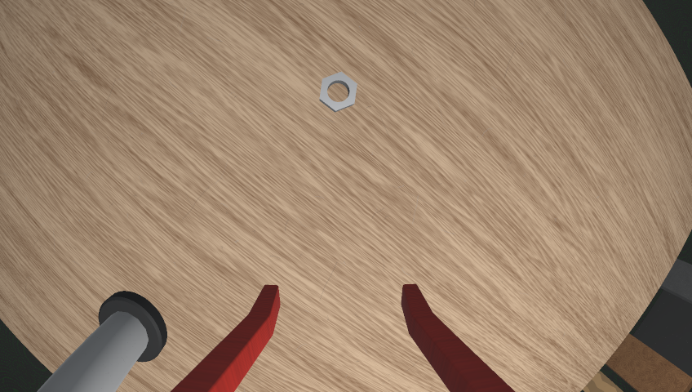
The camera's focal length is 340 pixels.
Where along the depth axis is the nut located at (341,81), counting from the camera? Roughly is fine.
=> 30 cm
What's the camera depth reading for the spot at pixel (494,241)? Roughly is fine.
=> 35 cm
Quick one: depth of the spot at pixel (327,156)? Roughly is fine.
=> 33 cm
Camera-to-spot at pixel (48,105) range? Roughly is fine.
=> 29 cm
Depth reading at the spot at pixel (625,277)? Roughly is fine.
=> 39 cm
Tell me if the spot at pixel (538,170) is beyond 50 cm from the camera.
=> no
what depth is the spot at pixel (592,63) at
Roughly is fine.
=> 33 cm
